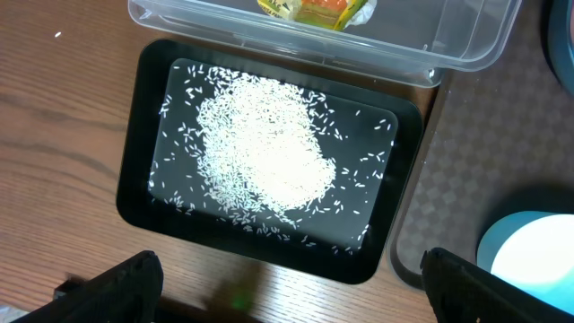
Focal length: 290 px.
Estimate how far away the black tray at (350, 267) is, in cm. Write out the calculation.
Physical size ≈ 28.3 cm
Edge pixels: (128, 126), (400, 197)
Size in pixels = √((400 - 128)² + (197 - 126)²) = 281 px
Depth = focal length · physical size / size in pixels = 290 · 28.3 / 281 = 29.2 cm
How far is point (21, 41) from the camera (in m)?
0.32
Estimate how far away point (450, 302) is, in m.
0.08
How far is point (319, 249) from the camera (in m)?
0.33
